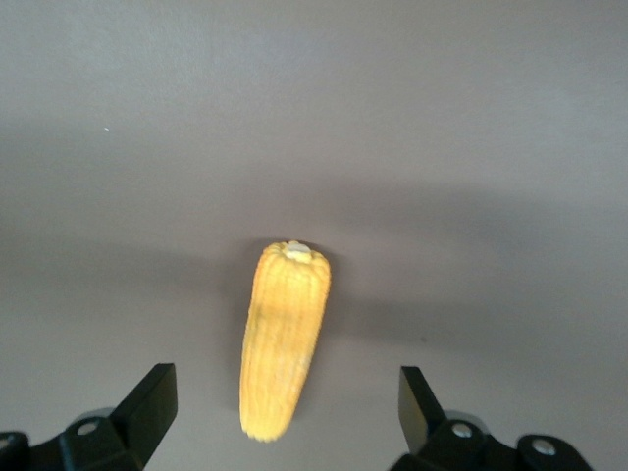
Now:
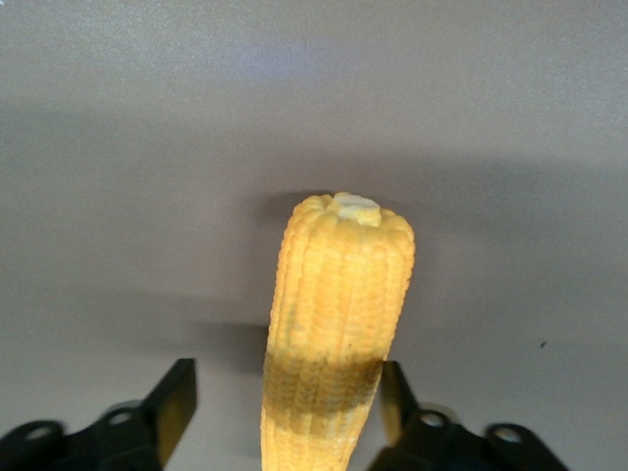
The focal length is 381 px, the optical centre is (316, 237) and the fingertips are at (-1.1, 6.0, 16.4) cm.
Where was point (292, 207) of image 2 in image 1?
[263, 248]
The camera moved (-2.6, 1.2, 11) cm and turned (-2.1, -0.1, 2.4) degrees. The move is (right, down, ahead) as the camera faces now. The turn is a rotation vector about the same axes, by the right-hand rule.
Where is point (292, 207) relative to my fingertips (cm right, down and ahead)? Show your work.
Same point in image 1: (263, 248)
Lens distortion: small
Corrected for the turn = (263, 248) rotated by (2.1, 0.1, -2.4) degrees = (264, 236)
Parallax in y = 236 − 207 = 29 px
Pixels from centre = 236 − 237 = -1 px
Depth = (focal length × move down − pixels from centre × move ahead) ÷ parallax = (381 × 1.2 − (-1) × 11) ÷ 29 = (457.2 − (-11)) ÷ 29 = 468.2 ÷ 29 = 16.1 cm
Right of the camera = (x − centre x) × depth ÷ focal length = (292 − 316) × 16.1 ÷ 381 = -1.0 cm
Down from the camera = (y − centre y) × depth ÷ focal length = (207 − 237) × 16.1 ÷ 381 = -1.3 cm
Offset = (right, down, depth) − fingertips = (-1.0, -1.3, 16.1) − (-1.1, 6.0, 16.4) = (0.1, -7.3, -0.3) cm
Would the fingertips close on that exact spot? no
